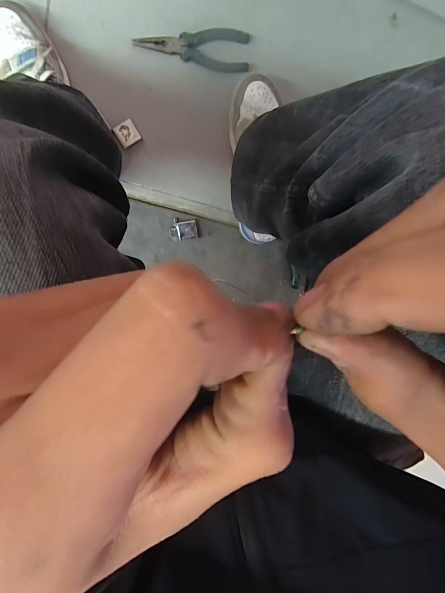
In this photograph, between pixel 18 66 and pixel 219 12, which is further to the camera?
pixel 219 12

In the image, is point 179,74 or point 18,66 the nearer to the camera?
point 18,66

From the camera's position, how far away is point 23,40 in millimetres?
453

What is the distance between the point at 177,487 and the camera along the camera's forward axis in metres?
0.074

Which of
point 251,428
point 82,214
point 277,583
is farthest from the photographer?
point 277,583

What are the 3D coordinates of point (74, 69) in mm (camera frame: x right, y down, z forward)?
(-249, -382, 510)

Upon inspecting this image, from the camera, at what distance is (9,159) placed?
10.9cm

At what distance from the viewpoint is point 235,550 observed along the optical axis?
0.559ft

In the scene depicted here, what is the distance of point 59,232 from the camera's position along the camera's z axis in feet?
0.364

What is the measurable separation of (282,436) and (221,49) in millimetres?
650

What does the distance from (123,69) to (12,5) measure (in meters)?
0.162

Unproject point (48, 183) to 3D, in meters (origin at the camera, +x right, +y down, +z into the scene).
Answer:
(-0.068, -0.044, 0.118)

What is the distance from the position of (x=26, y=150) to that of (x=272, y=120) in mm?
317

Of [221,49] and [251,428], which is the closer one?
[251,428]

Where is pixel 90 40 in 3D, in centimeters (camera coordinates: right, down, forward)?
(-22.1, -43.0, 50.8)

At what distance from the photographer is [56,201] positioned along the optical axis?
117mm

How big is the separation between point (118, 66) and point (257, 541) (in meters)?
0.665

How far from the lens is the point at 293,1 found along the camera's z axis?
0.526 m

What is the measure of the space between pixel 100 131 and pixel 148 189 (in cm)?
21.5

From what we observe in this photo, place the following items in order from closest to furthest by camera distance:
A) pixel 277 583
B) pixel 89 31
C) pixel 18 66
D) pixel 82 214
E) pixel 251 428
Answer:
1. pixel 251 428
2. pixel 82 214
3. pixel 277 583
4. pixel 18 66
5. pixel 89 31

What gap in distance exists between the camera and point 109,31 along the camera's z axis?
511 mm

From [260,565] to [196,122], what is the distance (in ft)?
2.039

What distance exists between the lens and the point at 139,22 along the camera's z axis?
51.3cm
